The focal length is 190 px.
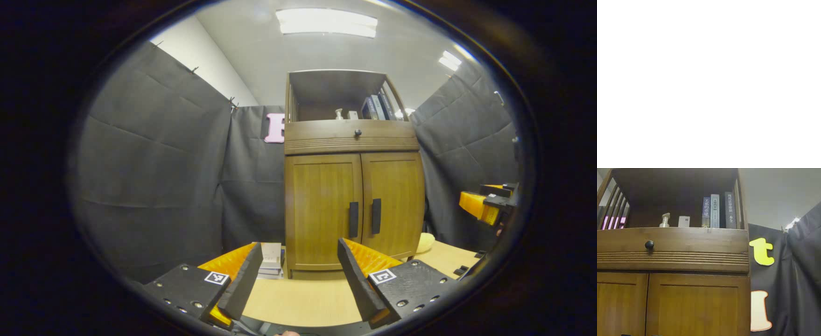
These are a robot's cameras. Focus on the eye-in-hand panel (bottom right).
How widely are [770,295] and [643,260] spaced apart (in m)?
1.093

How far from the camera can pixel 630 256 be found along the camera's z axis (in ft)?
1.662

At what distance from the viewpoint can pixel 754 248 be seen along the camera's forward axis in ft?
4.935

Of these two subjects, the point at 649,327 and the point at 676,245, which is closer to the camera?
the point at 649,327

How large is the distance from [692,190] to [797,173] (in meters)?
1.492

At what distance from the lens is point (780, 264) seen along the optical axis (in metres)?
1.468

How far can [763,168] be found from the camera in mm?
1786

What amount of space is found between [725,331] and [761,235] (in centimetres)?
131.5

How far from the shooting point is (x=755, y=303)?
1265 millimetres

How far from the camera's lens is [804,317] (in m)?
1.039

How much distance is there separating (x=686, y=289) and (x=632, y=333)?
0.665ft

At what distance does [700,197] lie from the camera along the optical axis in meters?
0.962

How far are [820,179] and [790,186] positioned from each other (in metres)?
0.399

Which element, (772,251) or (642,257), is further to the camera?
(772,251)

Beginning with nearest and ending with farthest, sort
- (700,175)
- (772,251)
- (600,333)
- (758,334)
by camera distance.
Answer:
1. (600,333)
2. (700,175)
3. (758,334)
4. (772,251)

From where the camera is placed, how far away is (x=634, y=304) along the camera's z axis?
452mm

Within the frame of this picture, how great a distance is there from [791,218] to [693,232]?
1.622 meters

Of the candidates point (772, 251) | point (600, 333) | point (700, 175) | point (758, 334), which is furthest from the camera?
point (772, 251)

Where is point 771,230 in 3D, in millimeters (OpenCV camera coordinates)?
(572, -243, 1668)

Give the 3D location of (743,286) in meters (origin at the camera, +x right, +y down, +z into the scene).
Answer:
(0.094, 0.103, 0.482)

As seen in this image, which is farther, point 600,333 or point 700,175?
point 700,175

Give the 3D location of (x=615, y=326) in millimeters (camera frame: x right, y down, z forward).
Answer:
(-257, 217, 420)

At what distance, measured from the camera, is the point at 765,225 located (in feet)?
5.695
